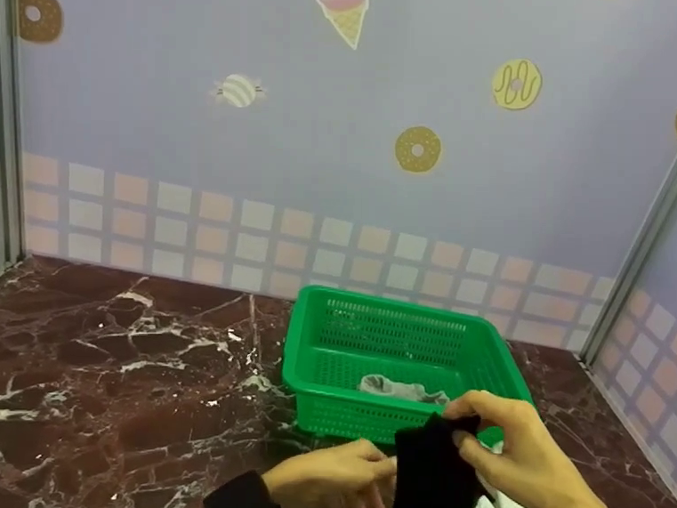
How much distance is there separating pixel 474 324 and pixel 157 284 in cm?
59.3

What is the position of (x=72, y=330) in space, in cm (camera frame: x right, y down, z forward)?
(-39.9, 11.5, 74.4)

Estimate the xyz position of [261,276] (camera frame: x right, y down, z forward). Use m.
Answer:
(-0.156, 0.045, 0.976)

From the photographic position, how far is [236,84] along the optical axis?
829 mm

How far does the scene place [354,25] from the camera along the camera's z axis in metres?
0.787

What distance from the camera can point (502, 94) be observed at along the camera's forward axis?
0.825 m

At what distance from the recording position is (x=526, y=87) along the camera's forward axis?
81.8cm

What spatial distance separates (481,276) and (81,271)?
0.772 m

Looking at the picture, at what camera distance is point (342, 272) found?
3.188 feet

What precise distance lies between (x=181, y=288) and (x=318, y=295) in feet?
0.971

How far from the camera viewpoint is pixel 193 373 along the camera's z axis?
714mm

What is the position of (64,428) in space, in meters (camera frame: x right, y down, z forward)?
(-0.326, 0.208, 0.592)

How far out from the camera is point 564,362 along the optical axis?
3.130ft

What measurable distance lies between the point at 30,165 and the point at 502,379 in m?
0.904

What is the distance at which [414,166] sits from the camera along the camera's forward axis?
0.876 metres

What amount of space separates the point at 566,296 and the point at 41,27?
1097 mm

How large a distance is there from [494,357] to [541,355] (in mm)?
284

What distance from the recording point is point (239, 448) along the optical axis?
607 mm
